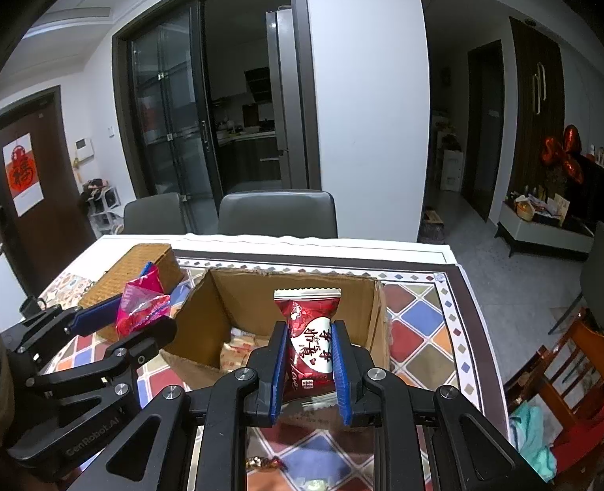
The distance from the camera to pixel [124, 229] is 91.0 centimeters.
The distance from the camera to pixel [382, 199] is 131.3 centimeters.
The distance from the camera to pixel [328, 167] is 129.0 centimeters.
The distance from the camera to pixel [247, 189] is 325.6 centimeters.
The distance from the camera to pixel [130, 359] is 8.9 centimeters.
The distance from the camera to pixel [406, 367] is 31.2 centimeters.
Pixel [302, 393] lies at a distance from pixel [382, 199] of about 134.1 centimeters.
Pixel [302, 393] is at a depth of 9.5 centimeters.
